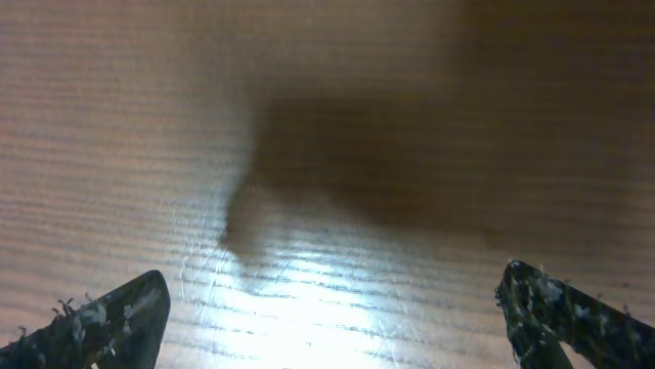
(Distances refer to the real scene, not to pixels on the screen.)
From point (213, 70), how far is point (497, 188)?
0.347ft

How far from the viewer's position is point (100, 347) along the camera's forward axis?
0.068 m

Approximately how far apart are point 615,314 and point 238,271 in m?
0.108

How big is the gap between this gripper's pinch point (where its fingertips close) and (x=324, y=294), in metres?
0.029

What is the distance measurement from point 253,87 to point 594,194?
12.0 centimetres

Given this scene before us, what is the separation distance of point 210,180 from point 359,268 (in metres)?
0.063

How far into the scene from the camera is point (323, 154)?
116mm

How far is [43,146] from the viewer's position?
12.6cm

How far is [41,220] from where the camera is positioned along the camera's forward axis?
0.428 feet

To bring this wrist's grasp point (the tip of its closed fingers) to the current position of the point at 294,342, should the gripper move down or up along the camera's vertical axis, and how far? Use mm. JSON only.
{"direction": "down", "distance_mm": 27}

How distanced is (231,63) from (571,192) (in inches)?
4.85

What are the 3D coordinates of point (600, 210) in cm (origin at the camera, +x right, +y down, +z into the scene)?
(9.2, 0.9, 11.0)

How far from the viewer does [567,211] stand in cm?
11.1

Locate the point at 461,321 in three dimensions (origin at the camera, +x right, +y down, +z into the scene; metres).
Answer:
(0.050, 0.050, 0.120)

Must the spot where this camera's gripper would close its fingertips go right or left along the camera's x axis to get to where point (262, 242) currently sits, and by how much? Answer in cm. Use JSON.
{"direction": "left", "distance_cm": 2.3}

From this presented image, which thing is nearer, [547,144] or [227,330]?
[547,144]

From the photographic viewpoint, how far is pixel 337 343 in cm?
12.6

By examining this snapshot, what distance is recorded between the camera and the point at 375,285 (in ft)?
0.397

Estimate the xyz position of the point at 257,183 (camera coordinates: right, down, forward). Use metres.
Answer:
(-0.024, 0.000, 0.120)

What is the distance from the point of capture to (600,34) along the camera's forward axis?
0.103m

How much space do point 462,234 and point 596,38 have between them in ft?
0.244

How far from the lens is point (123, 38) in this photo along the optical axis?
0.383 feet

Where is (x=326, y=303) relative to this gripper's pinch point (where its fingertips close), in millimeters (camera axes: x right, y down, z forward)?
(1, 10, 29)

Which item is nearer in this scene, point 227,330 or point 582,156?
point 582,156
